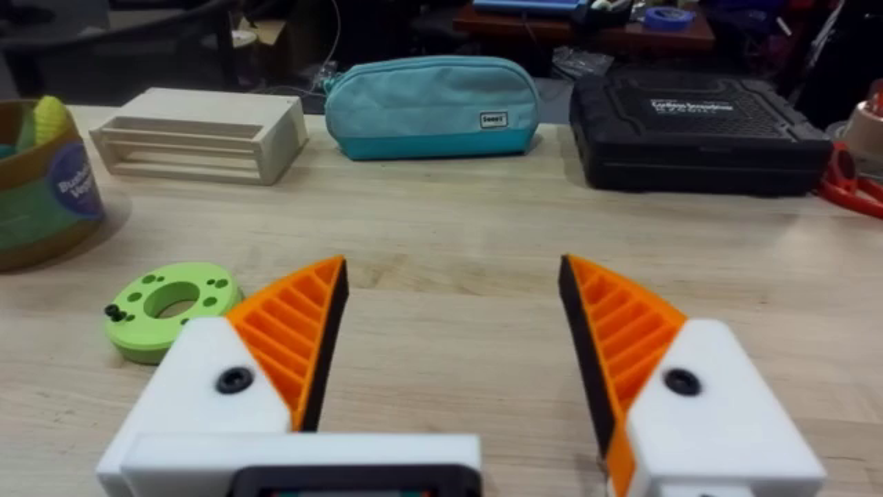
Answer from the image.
1. What is the longest measurement of the teal pouch? Roughly is fine.
24cm
2. Determine whether the teal pouch is narrower than 5.4cm. Yes or no?
no
3. From the camera, how far is the teal pouch? Roughly is fine.
54cm
